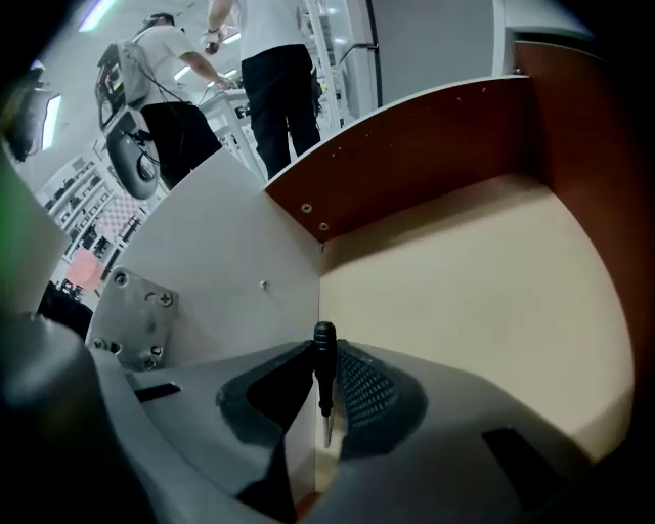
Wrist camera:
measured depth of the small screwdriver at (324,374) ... 10.0 cm
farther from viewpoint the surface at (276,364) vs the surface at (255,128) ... The surface at (255,128)
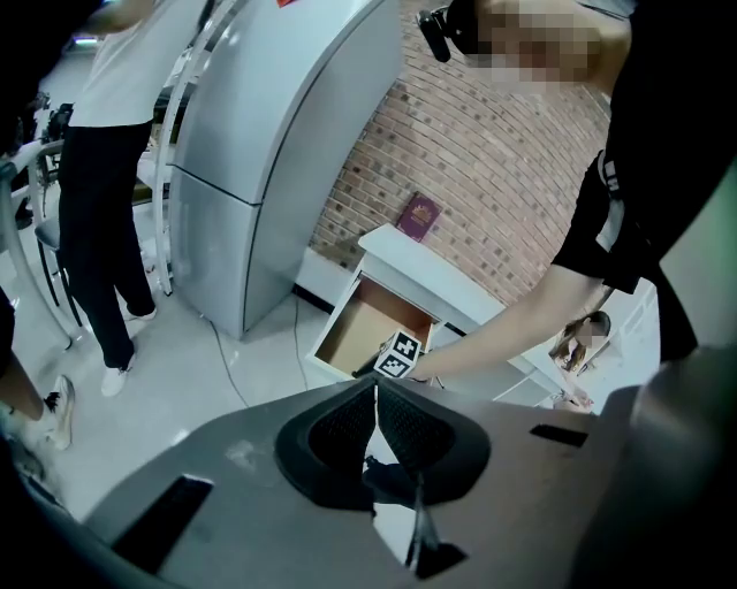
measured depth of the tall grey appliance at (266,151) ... 32.2 cm
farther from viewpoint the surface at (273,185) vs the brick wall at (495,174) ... The brick wall at (495,174)
